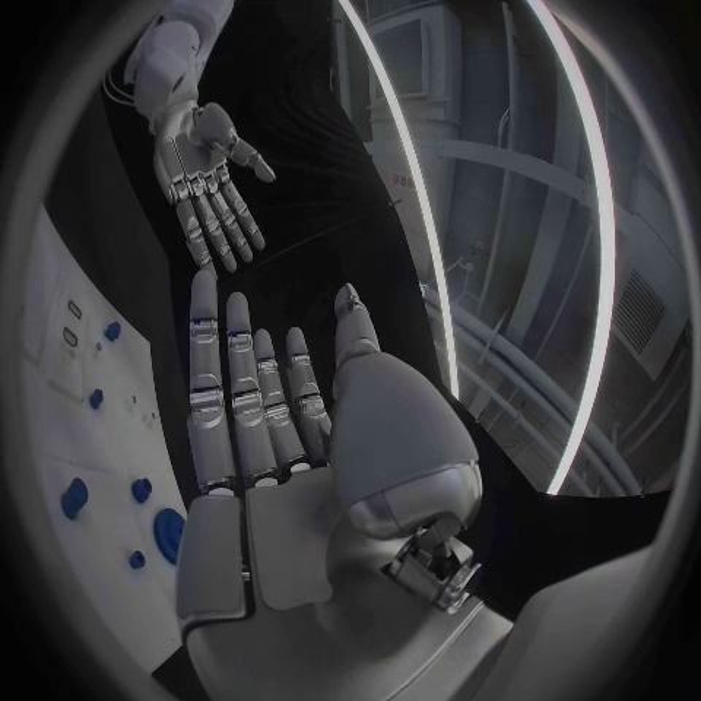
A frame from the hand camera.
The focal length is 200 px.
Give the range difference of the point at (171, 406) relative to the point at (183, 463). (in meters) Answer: Around 0.038 m.
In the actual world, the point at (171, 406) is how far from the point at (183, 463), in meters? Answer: Around 0.098 m.
